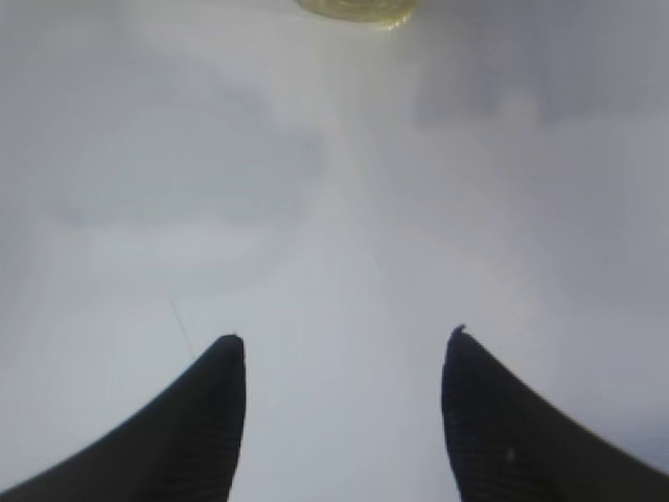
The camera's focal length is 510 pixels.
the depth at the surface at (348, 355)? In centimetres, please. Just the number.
25.9

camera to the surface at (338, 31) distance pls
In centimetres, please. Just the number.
23.4

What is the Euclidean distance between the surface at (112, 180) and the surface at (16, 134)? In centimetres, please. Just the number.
4.7

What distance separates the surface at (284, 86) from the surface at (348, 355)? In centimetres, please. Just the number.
13.4

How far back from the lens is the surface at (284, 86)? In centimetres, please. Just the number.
23.7

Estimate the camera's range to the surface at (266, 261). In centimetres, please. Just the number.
25.1

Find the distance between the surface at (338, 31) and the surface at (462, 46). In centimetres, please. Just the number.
5.7

